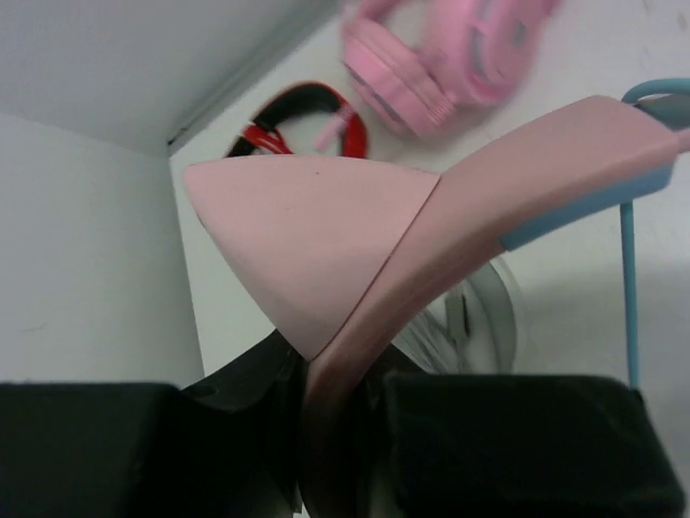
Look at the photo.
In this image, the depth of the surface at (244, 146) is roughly 47.5 centimeters.
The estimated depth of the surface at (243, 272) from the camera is 9.4 centimeters.
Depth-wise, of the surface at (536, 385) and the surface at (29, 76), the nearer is the surface at (536, 385).
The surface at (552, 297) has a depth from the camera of 31.2 centimeters.
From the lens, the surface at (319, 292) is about 8.7 centimeters away.
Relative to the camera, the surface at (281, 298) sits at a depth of 9.0 centimeters.
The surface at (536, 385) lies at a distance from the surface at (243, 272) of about 7.2 centimeters.
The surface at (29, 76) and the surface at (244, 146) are 30.9 centimeters apart.
